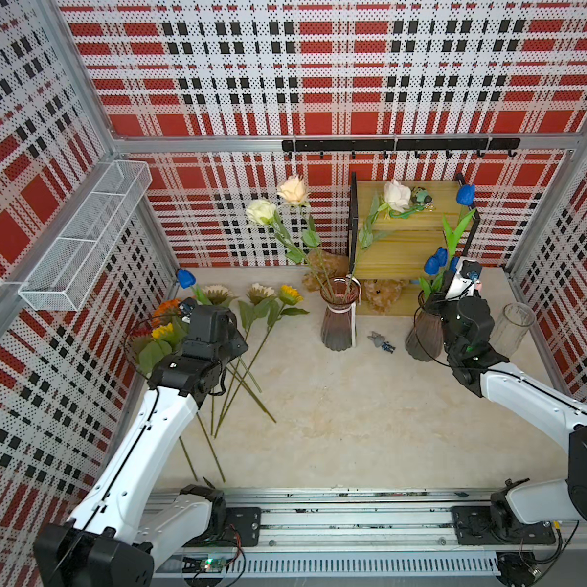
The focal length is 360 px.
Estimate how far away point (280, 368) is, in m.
0.996
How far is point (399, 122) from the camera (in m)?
0.899
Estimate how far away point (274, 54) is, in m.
0.777
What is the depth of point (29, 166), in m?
0.683
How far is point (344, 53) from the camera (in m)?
0.777
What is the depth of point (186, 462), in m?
0.844
